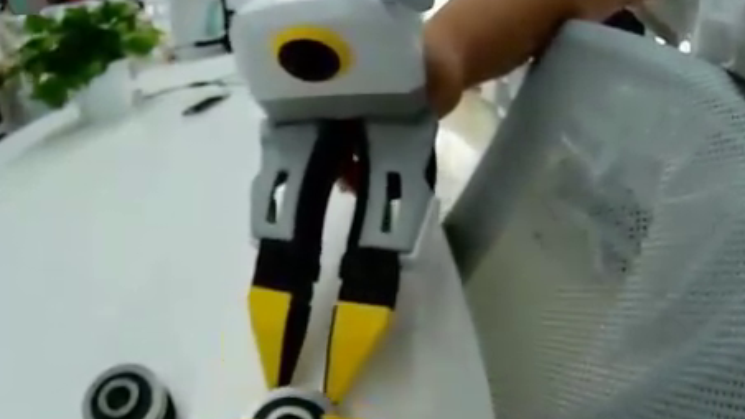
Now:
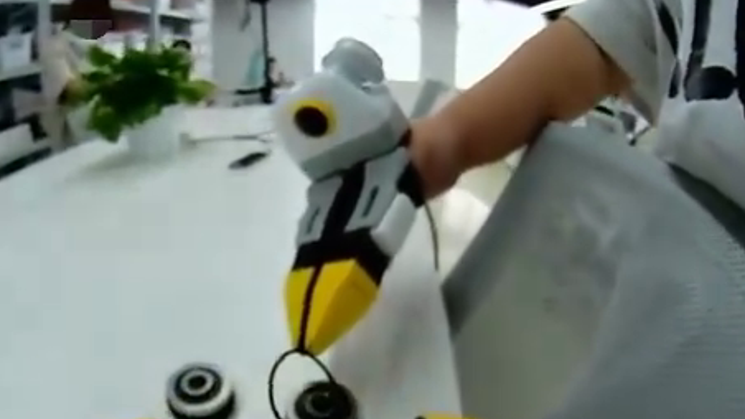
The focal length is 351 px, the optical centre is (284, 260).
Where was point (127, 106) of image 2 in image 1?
[70, 68]
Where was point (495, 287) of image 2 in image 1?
[511, 227]
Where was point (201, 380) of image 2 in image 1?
[125, 393]
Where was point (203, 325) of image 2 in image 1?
[138, 308]
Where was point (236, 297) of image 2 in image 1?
[180, 265]
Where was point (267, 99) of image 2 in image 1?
[229, 48]
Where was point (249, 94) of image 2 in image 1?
[209, 46]
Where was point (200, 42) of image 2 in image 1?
[156, 2]
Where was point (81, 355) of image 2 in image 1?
[5, 363]
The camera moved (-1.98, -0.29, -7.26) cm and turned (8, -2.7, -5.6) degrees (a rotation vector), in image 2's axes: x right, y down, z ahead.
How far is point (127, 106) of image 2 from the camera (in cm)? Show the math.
Same point in image 1: (70, 68)
Lens distortion: too large to triangulate
Depth ~ 69.8 cm
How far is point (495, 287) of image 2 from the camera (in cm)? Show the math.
Same point in image 1: (511, 227)
Lens distortion: too large to triangulate
Depth ~ 27.2 cm
